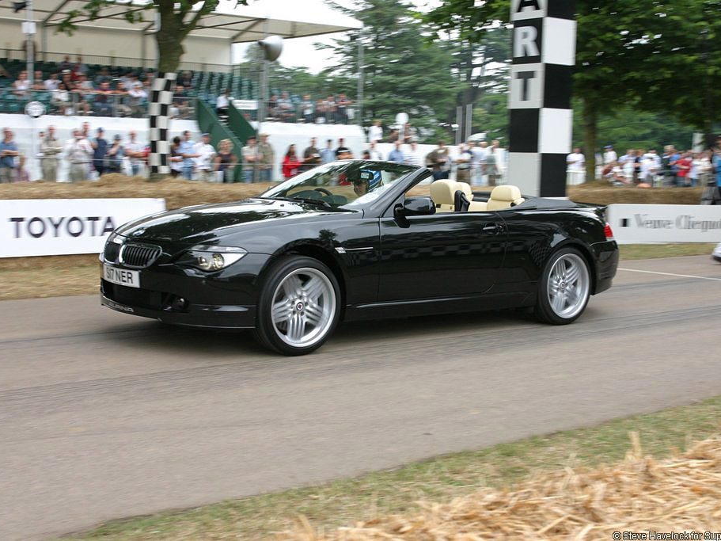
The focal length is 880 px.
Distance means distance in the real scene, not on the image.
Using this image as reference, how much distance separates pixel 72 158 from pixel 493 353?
480 inches

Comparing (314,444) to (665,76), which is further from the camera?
(665,76)

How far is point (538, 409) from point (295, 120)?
66.1 feet

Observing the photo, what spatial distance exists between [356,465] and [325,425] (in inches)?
27.1

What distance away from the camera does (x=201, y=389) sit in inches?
224

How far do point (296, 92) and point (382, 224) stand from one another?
20.5 meters

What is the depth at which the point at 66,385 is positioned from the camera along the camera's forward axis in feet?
18.7

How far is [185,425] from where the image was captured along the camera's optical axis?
4.94 metres

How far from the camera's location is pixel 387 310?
711 centimetres

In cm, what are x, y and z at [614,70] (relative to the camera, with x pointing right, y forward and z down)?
(634, 2207, -498)

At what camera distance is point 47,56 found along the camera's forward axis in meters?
28.2

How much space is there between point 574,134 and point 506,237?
136 ft

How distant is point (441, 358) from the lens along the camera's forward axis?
268 inches

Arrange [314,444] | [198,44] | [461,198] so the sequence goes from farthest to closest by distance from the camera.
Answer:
[198,44]
[461,198]
[314,444]

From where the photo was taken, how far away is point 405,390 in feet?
19.1

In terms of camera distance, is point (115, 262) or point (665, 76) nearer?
point (115, 262)

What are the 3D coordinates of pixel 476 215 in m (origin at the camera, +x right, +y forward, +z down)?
(1.02, 7.72, -0.48)

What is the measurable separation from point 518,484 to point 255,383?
2.55 metres

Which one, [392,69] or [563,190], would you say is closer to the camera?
[563,190]

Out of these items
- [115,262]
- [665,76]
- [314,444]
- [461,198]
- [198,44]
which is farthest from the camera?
[198,44]

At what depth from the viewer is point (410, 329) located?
7957mm

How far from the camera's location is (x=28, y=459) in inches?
170

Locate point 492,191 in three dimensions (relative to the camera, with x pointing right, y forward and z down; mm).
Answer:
(1286, 8602, -770)
